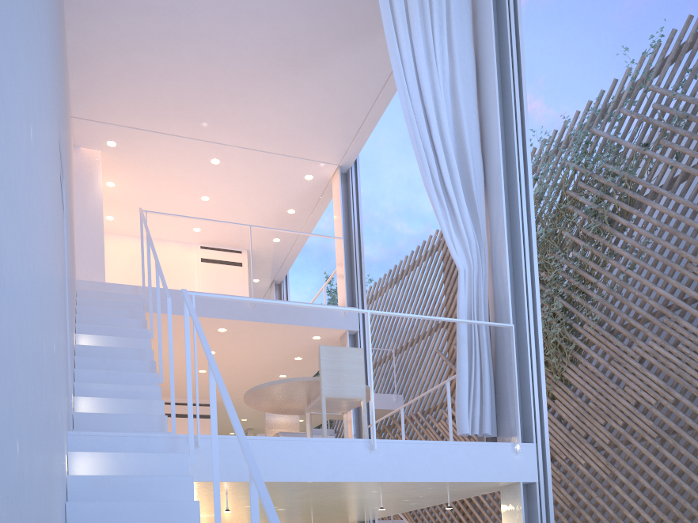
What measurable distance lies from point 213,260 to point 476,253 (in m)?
3.41

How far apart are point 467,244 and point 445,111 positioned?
585 mm

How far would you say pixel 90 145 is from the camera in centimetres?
488

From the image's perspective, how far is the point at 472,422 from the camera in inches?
110

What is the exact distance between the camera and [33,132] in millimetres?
1332

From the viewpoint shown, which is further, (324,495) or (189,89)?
(189,89)

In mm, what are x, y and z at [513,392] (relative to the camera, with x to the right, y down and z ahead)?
(692, 515, 2773)

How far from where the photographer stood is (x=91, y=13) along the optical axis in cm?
401

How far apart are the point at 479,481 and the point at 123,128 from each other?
132 inches

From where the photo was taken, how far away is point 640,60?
5.19 meters

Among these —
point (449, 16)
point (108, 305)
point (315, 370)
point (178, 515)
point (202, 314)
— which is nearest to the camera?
point (178, 515)

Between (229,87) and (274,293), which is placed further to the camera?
(274,293)

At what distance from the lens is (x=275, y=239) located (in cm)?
608

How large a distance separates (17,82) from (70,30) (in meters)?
3.28

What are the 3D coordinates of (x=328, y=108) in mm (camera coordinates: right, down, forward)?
(-132, -854, 4723)

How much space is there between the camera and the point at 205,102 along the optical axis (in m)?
4.61

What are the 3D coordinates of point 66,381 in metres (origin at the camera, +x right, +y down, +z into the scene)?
(-1.01, 0.40, 2.35)

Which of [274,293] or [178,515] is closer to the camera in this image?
[178,515]

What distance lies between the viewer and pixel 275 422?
345 centimetres

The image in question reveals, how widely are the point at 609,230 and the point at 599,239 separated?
3.2 inches

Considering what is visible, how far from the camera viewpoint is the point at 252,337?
475 cm

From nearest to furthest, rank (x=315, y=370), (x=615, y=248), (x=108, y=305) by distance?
1. (x=108, y=305)
2. (x=615, y=248)
3. (x=315, y=370)

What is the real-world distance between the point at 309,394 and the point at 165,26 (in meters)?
2.14
